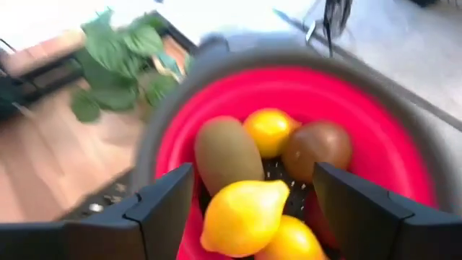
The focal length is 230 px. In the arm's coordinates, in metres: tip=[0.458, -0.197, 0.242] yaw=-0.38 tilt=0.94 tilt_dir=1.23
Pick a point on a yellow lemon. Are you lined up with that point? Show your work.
Yellow lemon: at (242, 215)
Where the gripper would land if it went straight down: (256, 195)
Gap right in the picture ~ -0.008 m
Gap up in the picture ~ -0.012 m
Picture right, in the arm's axes = (cos(yaw), sin(yaw)) = (cos(-0.38), sin(-0.38)) = (0.929, -0.371)
Picture up, in the arm's axes = (-sin(yaw), cos(yaw)) = (0.371, 0.929)
Move = gap right * picture right + gap up * picture up = -0.008 * (0.929, -0.371) + (-0.012) * (0.371, 0.929) = (-0.012, -0.008) m
Goal = tip + move = (0.458, -0.197) + (-0.012, -0.008) = (0.446, -0.205) m
Distance to move = sqrt((-0.012)**2 + (-0.008)**2) = 0.014 m
Lined up (within 0.02 m)? 0.014 < 0.02, so yes
